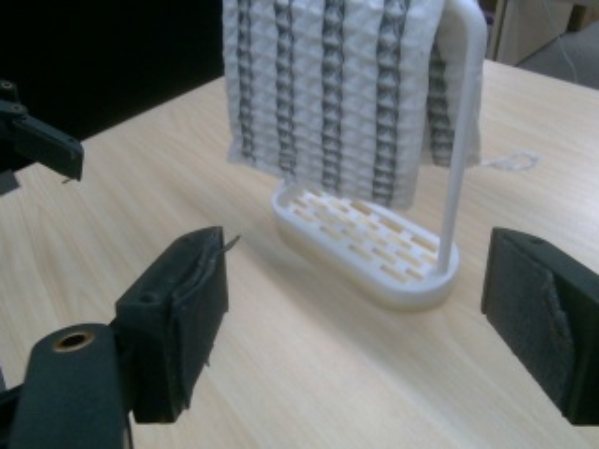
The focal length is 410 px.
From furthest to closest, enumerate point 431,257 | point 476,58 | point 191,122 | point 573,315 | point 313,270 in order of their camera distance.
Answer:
point 191,122
point 313,270
point 431,257
point 476,58
point 573,315

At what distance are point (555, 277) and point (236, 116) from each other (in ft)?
0.78

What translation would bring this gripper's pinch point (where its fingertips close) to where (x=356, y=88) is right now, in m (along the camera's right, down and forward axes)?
(0.015, -0.077, 0.091)

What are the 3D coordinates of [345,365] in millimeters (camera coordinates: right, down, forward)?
(29, 90, 256)

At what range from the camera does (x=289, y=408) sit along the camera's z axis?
9.58 inches

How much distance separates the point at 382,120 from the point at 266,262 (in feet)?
0.54

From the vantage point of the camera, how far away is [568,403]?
0.230 ft

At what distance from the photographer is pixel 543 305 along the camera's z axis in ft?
0.25

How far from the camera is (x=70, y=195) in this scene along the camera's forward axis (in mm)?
431

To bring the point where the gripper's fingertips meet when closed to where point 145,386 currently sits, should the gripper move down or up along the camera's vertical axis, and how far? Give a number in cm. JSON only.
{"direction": "down", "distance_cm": 1.9}

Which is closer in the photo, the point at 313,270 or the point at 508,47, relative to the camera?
the point at 313,270

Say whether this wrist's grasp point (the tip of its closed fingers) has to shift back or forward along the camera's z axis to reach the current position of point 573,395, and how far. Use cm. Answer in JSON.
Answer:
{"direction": "back", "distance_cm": 4.3}

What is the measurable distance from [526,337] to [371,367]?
0.18m

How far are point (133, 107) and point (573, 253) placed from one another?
3.935 feet

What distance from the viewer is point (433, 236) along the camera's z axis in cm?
30.1

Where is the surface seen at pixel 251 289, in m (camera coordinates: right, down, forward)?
(-0.036, 0.049, 0.311)

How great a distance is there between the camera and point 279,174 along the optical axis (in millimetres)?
286

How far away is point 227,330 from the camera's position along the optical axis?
0.947ft

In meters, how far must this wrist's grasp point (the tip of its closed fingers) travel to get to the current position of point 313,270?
0.20

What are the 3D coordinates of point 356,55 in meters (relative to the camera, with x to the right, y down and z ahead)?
(0.027, -0.080, 0.191)

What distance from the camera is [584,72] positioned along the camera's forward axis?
1.63m

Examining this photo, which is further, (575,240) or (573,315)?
(575,240)

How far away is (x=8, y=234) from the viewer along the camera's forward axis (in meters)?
0.40

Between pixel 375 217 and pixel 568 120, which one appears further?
pixel 568 120

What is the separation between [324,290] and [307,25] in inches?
7.00

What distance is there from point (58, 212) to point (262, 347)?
272mm

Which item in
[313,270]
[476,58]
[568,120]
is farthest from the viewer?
[568,120]
